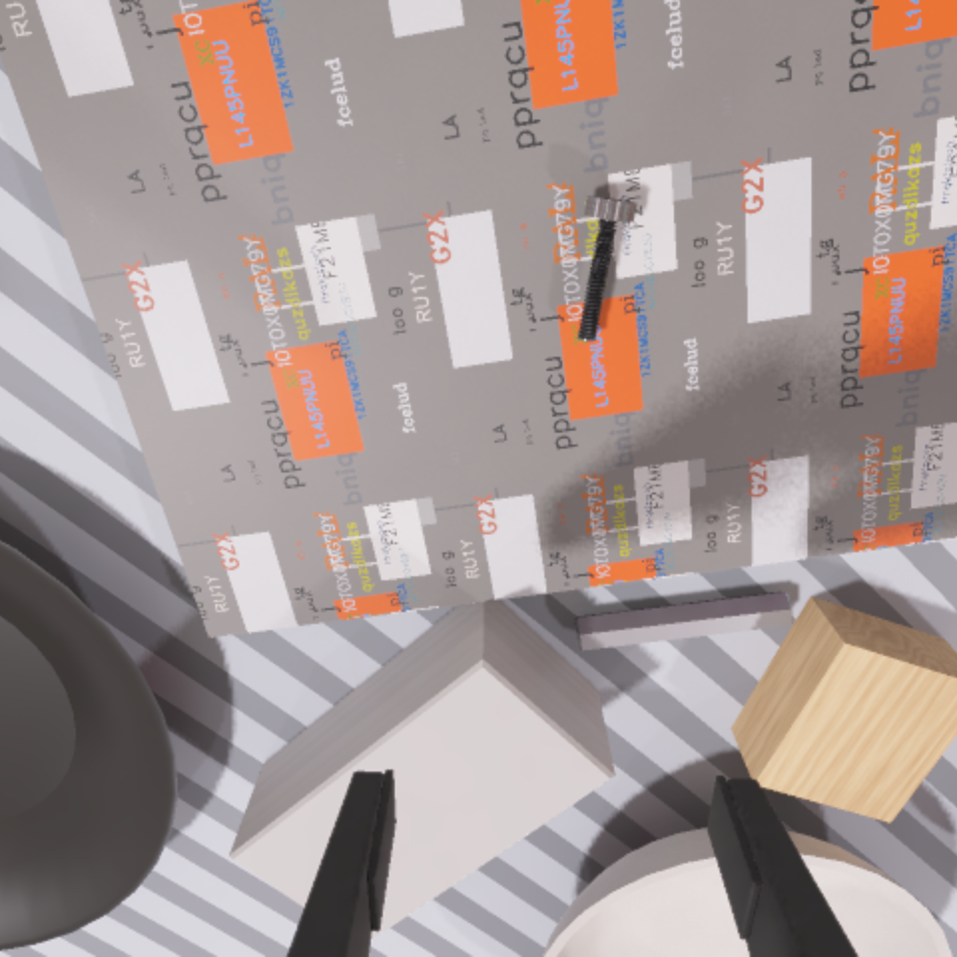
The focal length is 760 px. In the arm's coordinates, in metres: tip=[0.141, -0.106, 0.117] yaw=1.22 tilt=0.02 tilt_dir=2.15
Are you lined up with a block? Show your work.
Block: pixel (453, 752)
Going straight down, the gripper lands at: (531, 588)
Offset right in the image ≈ -0.018 m
Offset up in the image ≈ -0.029 m
Image right, in the arm's axes = (cos(yaw), sin(yaw)) = (cos(1.22), sin(1.22)) = (0.344, 0.939)
Image up, in the arm's axes = (-sin(yaw), cos(yaw)) = (-0.939, 0.344)
Move = offset right × image right + offset up × image up = -0.018 × (0.344, 0.939) + (-0.029) × (-0.939, 0.344) = (0.021, -0.027) m
Goal = tip + move = (0.141, -0.106) + (0.021, -0.027) = (0.162, -0.133) m
Distance to move = √(0.021² + (-0.027)²) = 0.034 m
Lined up (within 0.02 m)? 0.034 ≥ 0.02, so no
